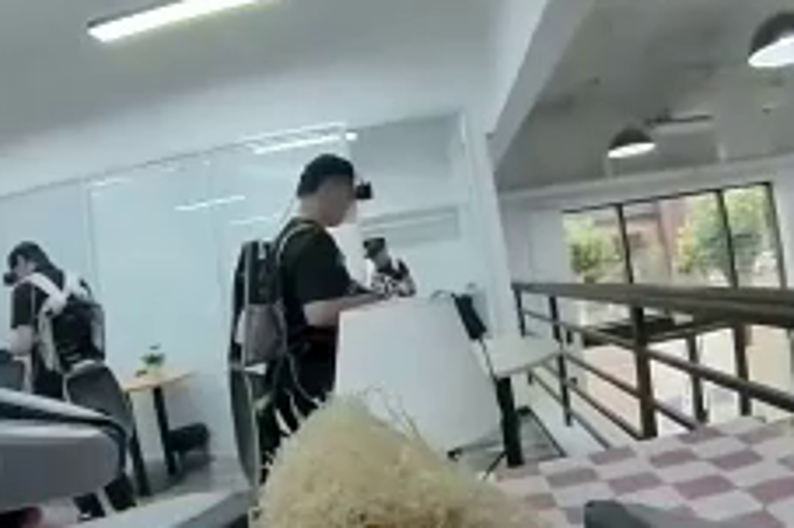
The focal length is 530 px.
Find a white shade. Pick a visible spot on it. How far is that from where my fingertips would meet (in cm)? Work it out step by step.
Where the fingertips would meet: at (396, 503), depth ≈ 10.7 cm
White shade: at (414, 365), depth ≈ 58.9 cm
Forward = object depth − fingertip depth = 58.9 − 10.7 = 48.2 cm
Right of the fingertips ≈ -0.9 cm
Down from the fingertips ≈ 7.3 cm
Total distance = √(forward² + right² + down²) = √(48.2² + (-0.9)² + 7.3²) = 48.8 cm
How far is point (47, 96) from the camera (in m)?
3.924
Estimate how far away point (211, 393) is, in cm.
386.2
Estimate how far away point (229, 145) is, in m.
3.953
